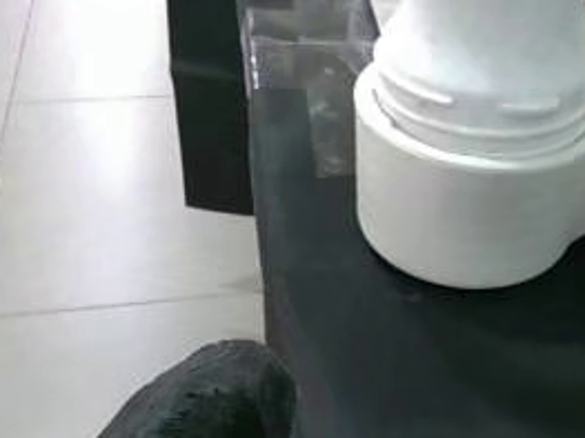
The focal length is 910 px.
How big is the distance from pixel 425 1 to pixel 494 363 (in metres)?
0.084

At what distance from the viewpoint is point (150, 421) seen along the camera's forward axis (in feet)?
0.266

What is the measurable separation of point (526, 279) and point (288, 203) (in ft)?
0.233

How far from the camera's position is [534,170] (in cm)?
19.7

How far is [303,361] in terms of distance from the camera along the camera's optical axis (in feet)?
0.693

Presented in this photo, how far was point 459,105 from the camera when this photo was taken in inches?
7.70

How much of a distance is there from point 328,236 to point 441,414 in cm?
6.4

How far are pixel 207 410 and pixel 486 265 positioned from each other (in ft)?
0.470

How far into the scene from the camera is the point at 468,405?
0.644 ft

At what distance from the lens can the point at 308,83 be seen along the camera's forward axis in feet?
1.006

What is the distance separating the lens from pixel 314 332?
0.216 meters

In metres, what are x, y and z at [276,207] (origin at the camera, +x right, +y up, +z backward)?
(-0.004, 0.003, -0.252)

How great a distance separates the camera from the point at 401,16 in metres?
0.206

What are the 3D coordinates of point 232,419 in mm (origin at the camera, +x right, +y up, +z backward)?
(-5, -18, -83)

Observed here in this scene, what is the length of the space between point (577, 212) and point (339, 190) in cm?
7.0

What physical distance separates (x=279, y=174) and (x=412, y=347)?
0.077 metres

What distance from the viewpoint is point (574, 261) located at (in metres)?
0.226

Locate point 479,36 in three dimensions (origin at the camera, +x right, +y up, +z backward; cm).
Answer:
(4.0, 3.9, -19.1)
